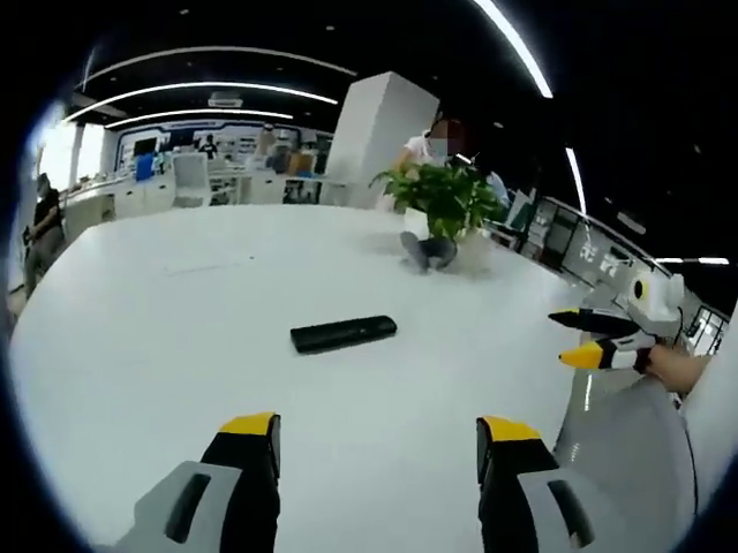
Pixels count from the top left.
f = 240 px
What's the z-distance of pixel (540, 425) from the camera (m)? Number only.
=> 0.24
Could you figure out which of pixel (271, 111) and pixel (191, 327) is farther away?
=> pixel (271, 111)
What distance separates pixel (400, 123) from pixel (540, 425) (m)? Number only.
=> 3.39
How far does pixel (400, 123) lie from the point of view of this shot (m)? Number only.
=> 2.60
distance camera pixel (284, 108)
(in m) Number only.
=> 4.07
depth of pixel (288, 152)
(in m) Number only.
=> 2.57
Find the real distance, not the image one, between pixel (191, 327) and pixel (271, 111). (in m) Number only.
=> 6.16
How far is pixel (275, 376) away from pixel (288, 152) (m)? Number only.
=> 3.23
